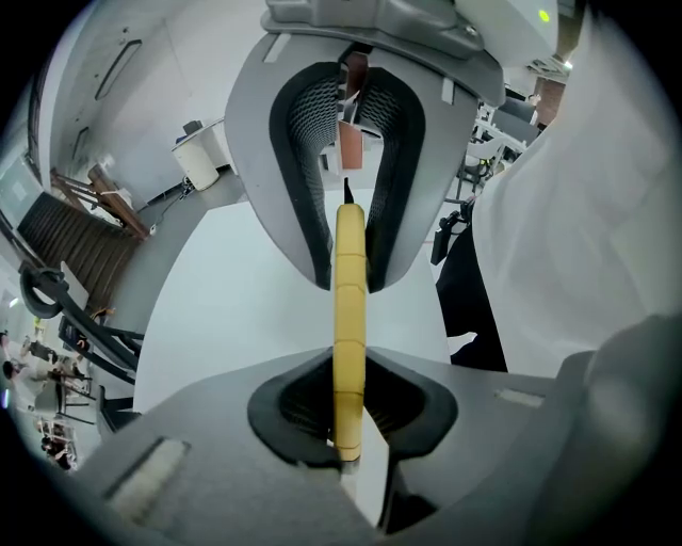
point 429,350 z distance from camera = 0.178 m
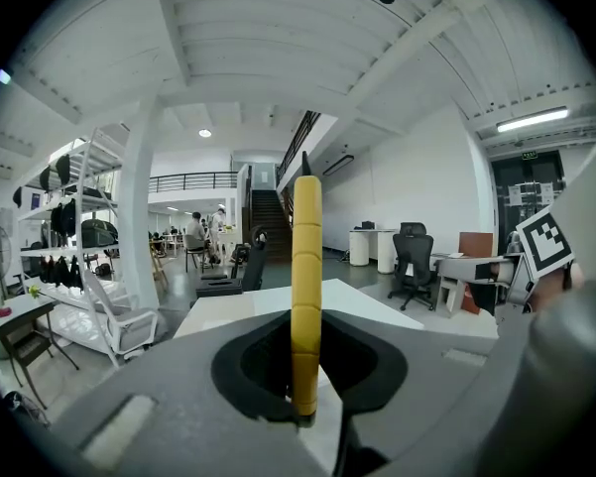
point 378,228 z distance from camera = 2.941 m
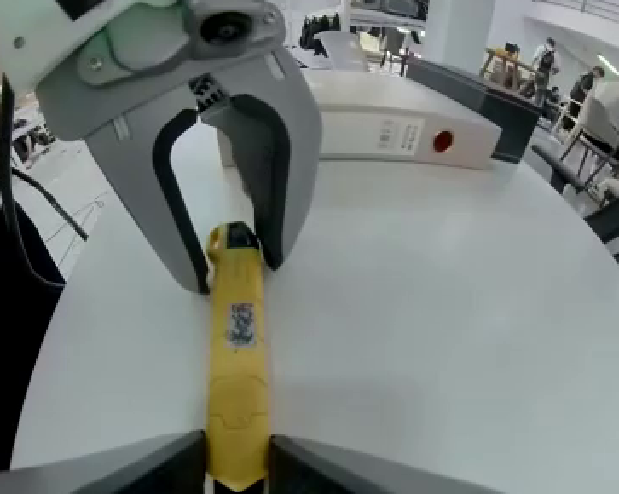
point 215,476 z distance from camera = 0.074 m
